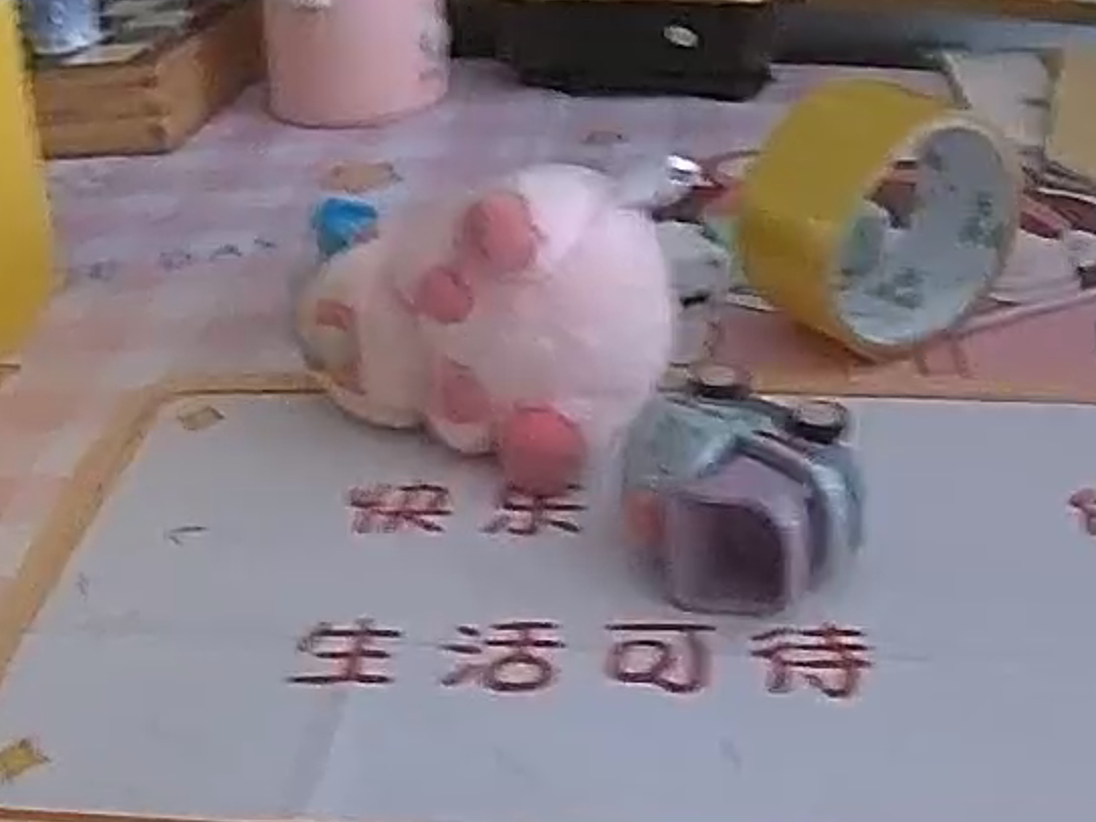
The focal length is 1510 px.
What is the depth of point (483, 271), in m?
0.38
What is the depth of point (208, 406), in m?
0.44
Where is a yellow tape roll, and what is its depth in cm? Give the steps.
Location: (792, 247)
Edge pixels: (812, 331), (936, 106)
Apparent size = sqrt((936 - 812)^2 + (331 - 106)^2) = 257 px
True size ≈ 7.6 cm
Depth = focal length * true size / apparent size = 1510 * 7.6 / 257 = 44.7 cm
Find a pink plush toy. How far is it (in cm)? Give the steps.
Location: (511, 320)
Edge pixels: (407, 426), (607, 183)
Apparent size = sqrt((607 - 407)^2 + (426 - 183)^2) = 315 px
True size ≈ 8.6 cm
Depth = focal length * true size / apparent size = 1510 * 8.6 / 315 = 41.2 cm
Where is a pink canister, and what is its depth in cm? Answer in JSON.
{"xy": [354, 19], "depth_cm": 62.5}
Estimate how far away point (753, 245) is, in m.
0.44
